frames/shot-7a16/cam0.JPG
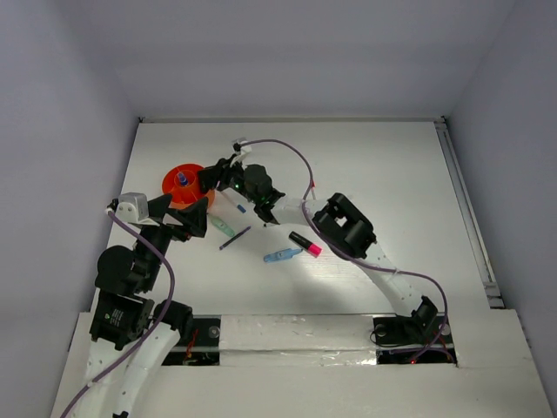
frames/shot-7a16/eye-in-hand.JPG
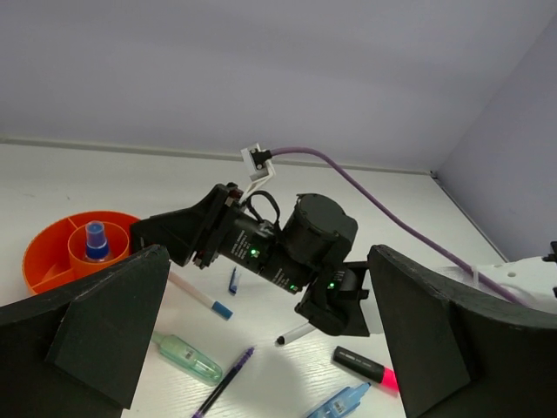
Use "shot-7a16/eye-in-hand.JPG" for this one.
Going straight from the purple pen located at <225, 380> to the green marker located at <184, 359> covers 5.7 centimetres.
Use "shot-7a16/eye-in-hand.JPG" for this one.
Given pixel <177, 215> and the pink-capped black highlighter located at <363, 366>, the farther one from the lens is the pink-capped black highlighter located at <363, 366>.
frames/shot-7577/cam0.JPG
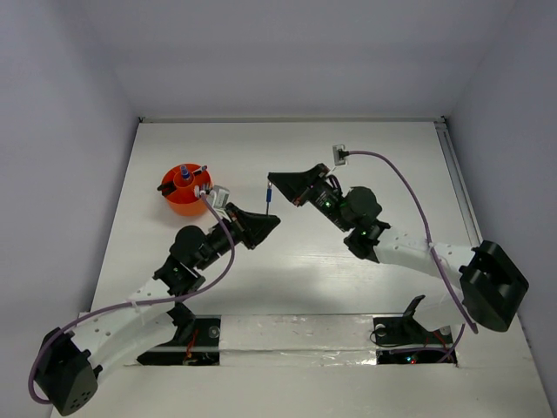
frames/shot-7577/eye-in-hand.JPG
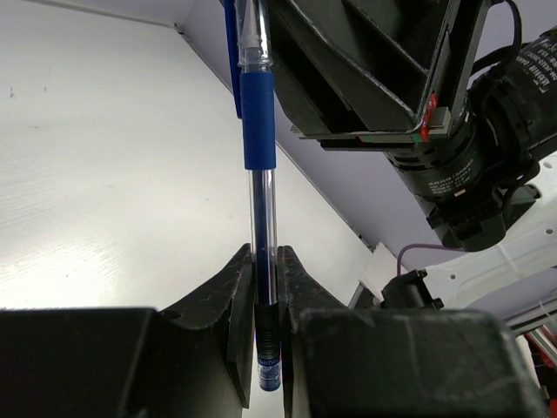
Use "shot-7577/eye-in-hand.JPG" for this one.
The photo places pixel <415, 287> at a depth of 46.8 centimetres.
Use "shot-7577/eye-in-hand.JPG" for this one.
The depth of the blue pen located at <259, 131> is 10.0 centimetres.
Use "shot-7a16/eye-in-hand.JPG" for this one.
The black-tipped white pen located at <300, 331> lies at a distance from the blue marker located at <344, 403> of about 11.1 centimetres.
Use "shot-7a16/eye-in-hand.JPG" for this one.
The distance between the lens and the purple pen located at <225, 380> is 41.9 centimetres.
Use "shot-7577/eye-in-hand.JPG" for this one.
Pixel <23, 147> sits 36.9 centimetres from the camera.
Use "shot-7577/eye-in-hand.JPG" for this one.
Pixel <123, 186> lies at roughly 42.6 centimetres from the camera.
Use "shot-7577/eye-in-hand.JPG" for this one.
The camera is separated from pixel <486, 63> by 21.1 centimetres.
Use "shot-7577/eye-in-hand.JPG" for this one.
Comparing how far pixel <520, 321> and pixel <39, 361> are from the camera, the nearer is pixel <39, 361>.
